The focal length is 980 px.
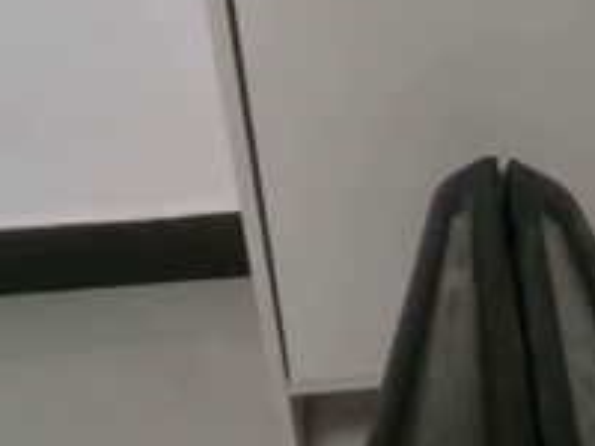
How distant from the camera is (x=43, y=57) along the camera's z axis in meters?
0.809

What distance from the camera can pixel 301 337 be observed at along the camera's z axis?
1.990 feet

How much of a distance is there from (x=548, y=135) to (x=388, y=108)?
92mm

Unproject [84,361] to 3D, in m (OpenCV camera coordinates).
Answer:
(-0.183, 0.122, 0.887)

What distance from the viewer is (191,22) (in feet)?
2.557

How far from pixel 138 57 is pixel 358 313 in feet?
1.074

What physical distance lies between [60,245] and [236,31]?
0.502 metres

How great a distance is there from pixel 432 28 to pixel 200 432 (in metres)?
0.464

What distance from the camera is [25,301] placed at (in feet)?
3.116

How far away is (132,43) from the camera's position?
0.801 metres

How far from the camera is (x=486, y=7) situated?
1.533ft

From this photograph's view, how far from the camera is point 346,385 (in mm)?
637

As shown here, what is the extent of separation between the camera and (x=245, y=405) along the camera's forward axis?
83.7cm

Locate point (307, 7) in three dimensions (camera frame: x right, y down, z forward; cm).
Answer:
(0.6, -10.1, 46.1)

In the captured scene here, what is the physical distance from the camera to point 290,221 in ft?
1.785

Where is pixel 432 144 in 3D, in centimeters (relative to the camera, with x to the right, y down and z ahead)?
(7.4, -4.2, 51.8)
